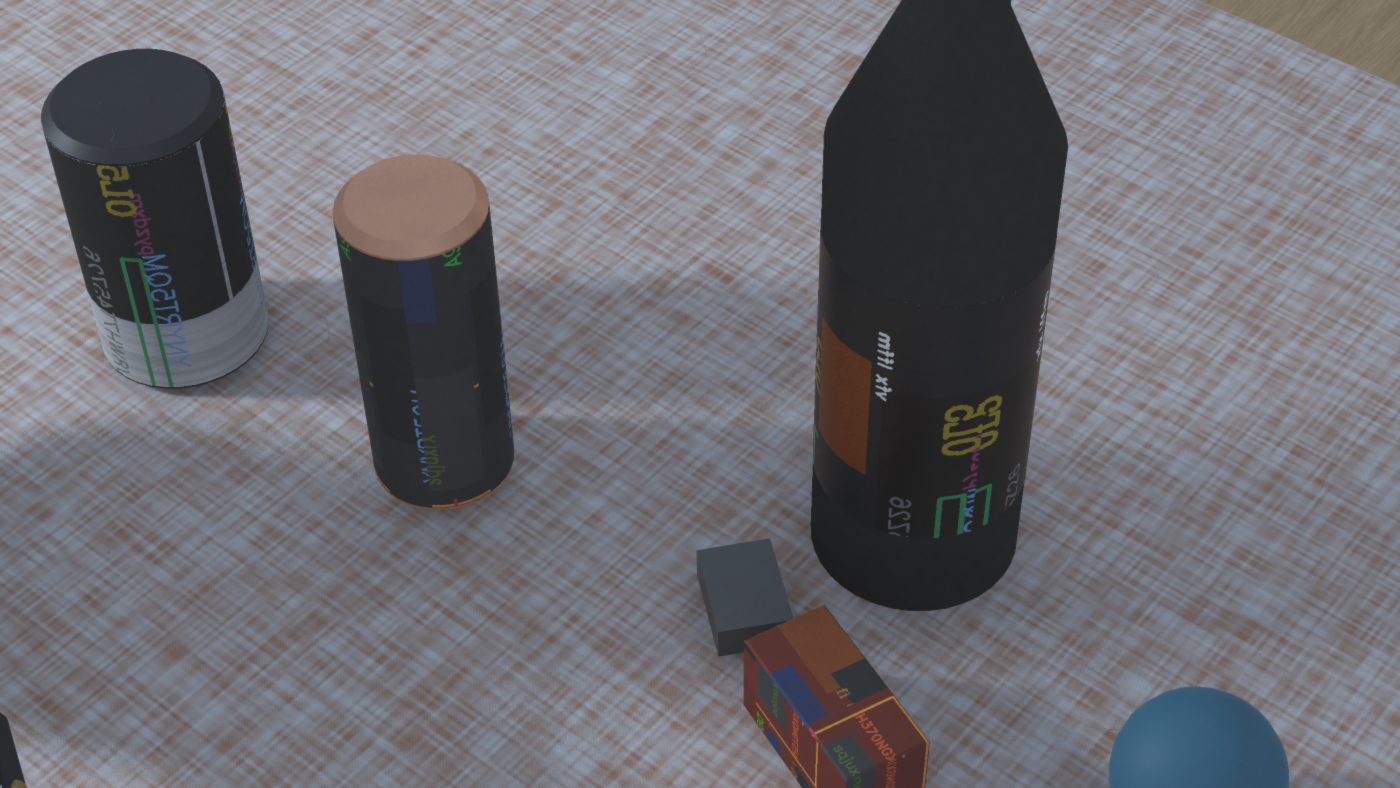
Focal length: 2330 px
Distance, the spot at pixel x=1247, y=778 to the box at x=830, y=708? 13.3 cm
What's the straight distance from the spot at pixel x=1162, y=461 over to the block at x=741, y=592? 17.7 cm
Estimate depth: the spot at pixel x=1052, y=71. 104.9 cm
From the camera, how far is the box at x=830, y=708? 75.8 cm
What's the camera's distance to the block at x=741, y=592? 82.3 cm
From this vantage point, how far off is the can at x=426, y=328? 79.8 cm
